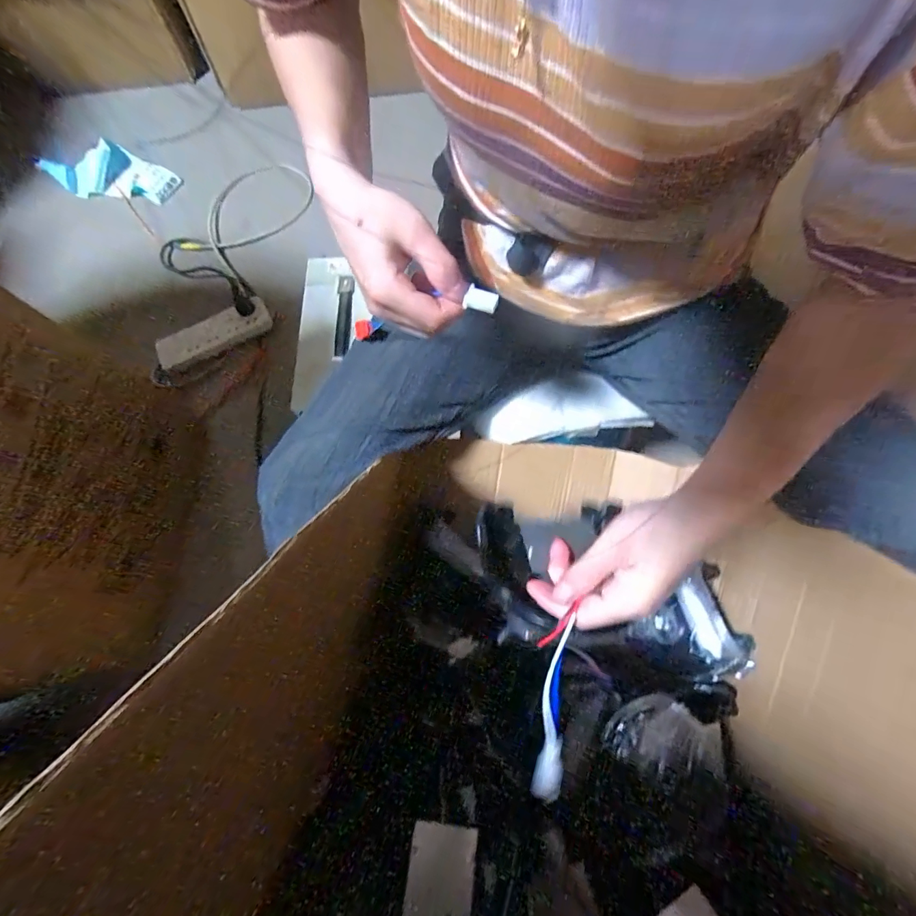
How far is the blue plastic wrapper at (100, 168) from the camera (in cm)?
98.7
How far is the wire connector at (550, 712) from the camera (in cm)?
24.9
